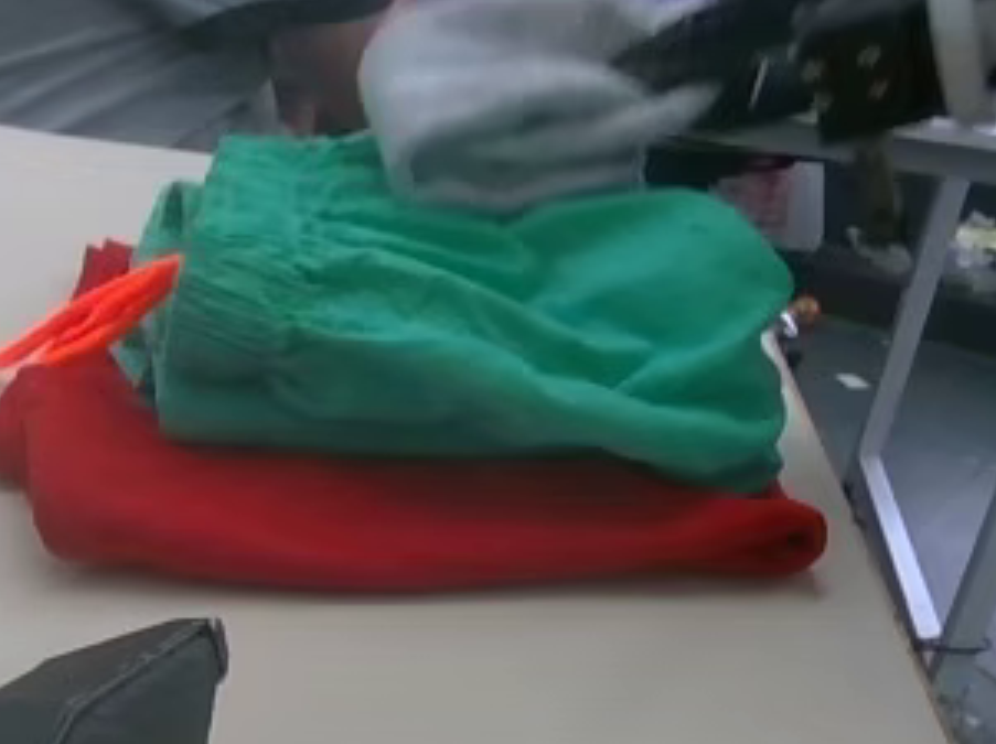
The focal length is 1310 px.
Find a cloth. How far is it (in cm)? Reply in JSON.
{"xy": [342, 319], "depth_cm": 33.4}
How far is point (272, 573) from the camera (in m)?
0.310
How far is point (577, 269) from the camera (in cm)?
38.2
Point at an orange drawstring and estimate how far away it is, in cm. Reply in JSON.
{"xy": [114, 305], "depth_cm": 35.6}
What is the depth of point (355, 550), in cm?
31.5
